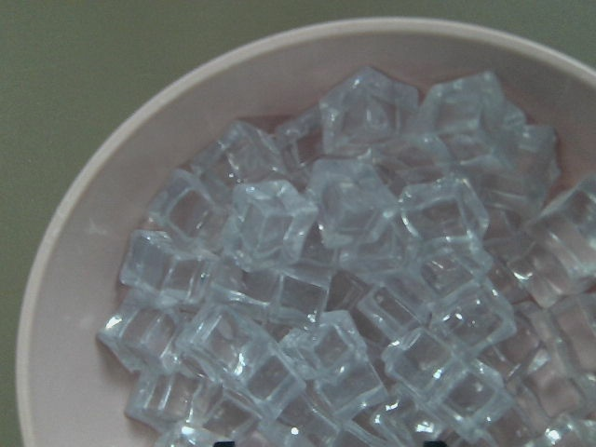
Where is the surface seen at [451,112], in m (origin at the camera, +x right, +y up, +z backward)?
(0.049, 0.036, -0.138)

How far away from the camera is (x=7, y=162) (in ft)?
0.708

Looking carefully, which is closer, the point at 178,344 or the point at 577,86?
the point at 577,86

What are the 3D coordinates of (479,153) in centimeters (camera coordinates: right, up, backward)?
(5.8, 2.3, -13.9)

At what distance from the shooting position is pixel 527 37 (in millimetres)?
193

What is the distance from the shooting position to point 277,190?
6.14 inches

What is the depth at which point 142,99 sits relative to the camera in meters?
0.208

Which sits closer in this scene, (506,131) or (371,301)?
(506,131)

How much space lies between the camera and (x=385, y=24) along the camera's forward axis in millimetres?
134

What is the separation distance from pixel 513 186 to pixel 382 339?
7.3cm

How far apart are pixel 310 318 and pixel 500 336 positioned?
0.071 meters

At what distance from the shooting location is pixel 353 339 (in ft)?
0.544

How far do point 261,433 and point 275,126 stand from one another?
0.114 metres

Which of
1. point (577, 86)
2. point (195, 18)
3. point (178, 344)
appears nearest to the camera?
point (577, 86)

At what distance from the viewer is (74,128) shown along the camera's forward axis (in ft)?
0.695

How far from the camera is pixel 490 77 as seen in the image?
5.25 inches

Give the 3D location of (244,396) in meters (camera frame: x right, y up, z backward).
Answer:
(-0.020, -0.063, -0.161)

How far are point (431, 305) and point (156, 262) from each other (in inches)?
4.05

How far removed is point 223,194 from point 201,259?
0.025 m

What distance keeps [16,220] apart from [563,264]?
0.803ft

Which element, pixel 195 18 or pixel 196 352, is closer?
pixel 196 352

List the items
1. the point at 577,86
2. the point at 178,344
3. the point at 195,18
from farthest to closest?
the point at 195,18
the point at 178,344
the point at 577,86

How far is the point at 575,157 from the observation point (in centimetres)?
14.1
